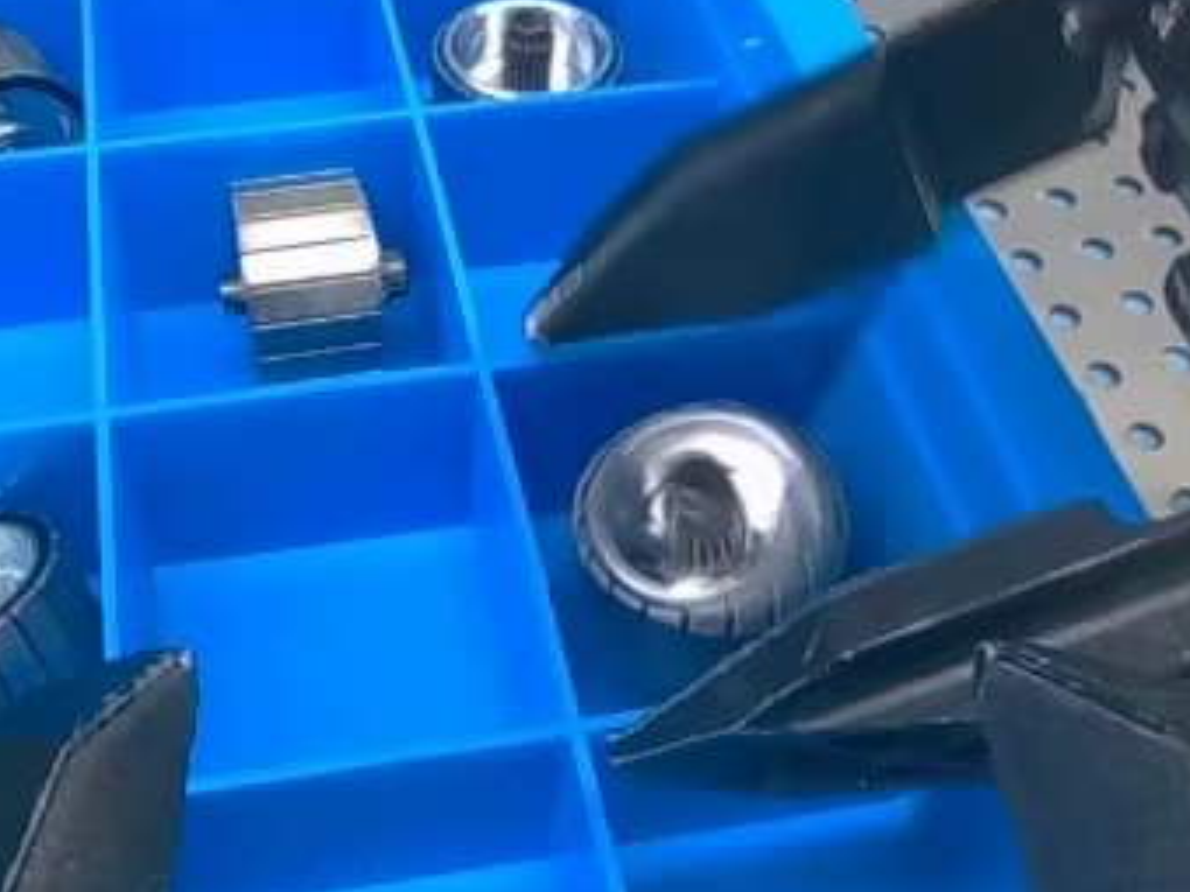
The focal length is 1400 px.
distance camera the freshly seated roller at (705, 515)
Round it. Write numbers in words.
Seven inches.
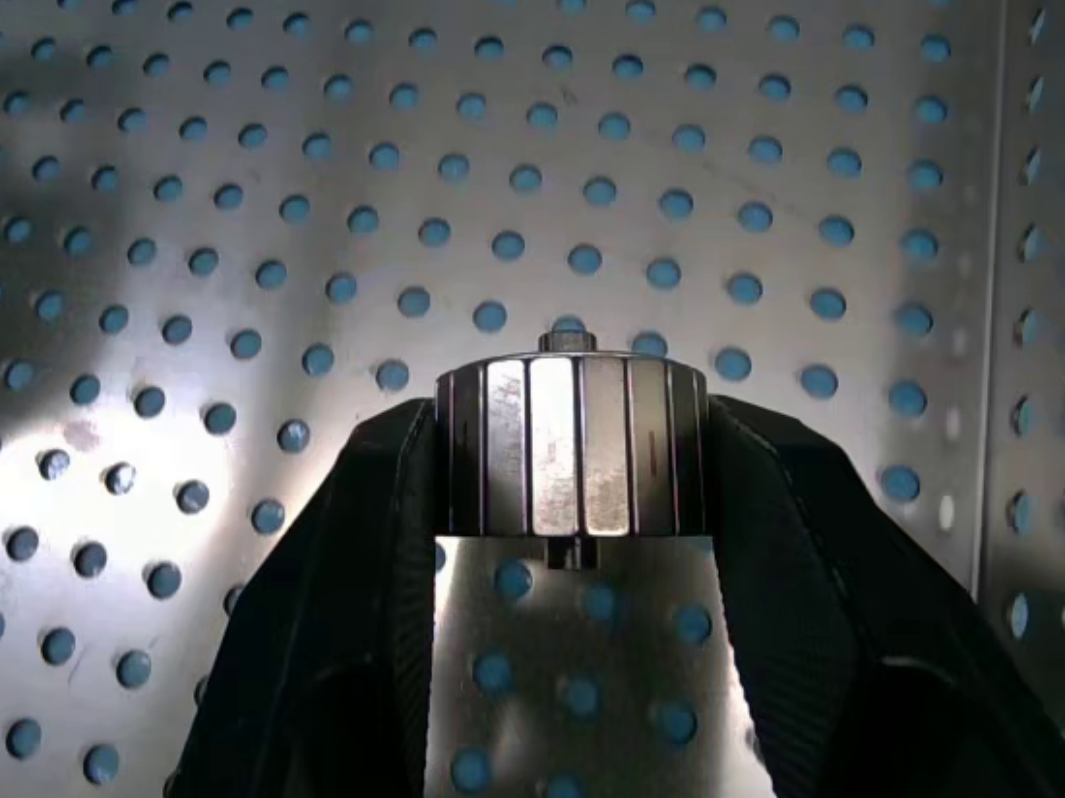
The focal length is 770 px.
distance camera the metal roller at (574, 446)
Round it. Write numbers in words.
Four inches.
